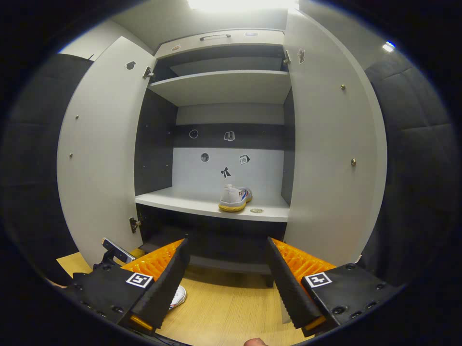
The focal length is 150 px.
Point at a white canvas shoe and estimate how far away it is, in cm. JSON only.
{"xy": [237, 196], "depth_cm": 39.5}
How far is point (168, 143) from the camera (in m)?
0.611
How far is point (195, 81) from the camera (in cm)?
40.4
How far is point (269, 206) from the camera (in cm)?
44.5
